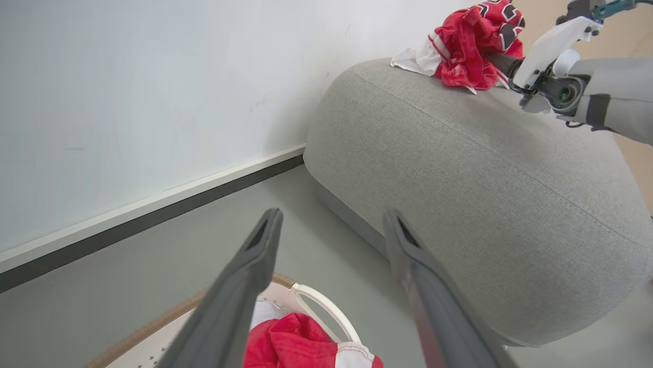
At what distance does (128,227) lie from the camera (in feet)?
1.440

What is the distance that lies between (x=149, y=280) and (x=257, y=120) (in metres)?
0.354

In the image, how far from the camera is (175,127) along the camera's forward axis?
0.402 meters

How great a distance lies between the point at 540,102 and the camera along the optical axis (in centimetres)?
32.8

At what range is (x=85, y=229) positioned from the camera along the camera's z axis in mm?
376

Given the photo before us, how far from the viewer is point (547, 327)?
0.341 meters

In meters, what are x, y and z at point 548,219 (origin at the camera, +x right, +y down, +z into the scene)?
(0.277, 0.029, 0.303)

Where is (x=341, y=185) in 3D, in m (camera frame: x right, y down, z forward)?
(0.028, -0.020, 0.494)

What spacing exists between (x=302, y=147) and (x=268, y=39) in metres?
0.292

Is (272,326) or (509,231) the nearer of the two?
(272,326)

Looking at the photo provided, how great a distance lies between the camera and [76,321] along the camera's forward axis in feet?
1.116

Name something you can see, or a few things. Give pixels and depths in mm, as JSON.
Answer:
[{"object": "pale wall", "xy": [127, 76], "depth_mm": 312}]

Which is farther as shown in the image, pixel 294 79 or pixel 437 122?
pixel 294 79

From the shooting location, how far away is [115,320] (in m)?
0.357

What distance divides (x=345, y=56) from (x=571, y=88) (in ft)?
1.487

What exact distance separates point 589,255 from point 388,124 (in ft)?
1.009

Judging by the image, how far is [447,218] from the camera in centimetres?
37.3

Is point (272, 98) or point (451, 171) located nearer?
point (451, 171)
